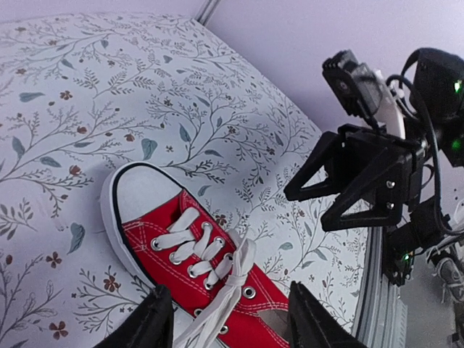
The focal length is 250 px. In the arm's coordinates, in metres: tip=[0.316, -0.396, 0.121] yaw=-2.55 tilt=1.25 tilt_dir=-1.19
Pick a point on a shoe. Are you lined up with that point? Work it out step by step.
Shoe: at (167, 239)
Where the gripper would land if lowered straight down: (155, 320)
Error right in the image ≈ -0.011 m (measured parallel to the ground, though from here the point appears right of the landing spot)
Error up in the image ≈ 0.053 m
Image right, in the arm's axes = (cos(yaw), sin(yaw)) = (cos(-2.55), sin(-2.55)) = (-0.830, -0.558)
Image up, in the arm's axes = (-sin(yaw), cos(yaw)) = (0.558, -0.830)
Move = error right × image right + error up × image up = -0.011 × (-0.830, -0.558) + 0.053 × (0.558, -0.830) = (0.039, -0.038) m
Goal = tip + move = (0.316, -0.396) + (0.039, -0.038) = (0.355, -0.434) m
Length of the move = √(0.039² + (-0.038)²) = 0.054 m
Lined up (within 0.02 m)? 0.054 ≥ 0.02, so no
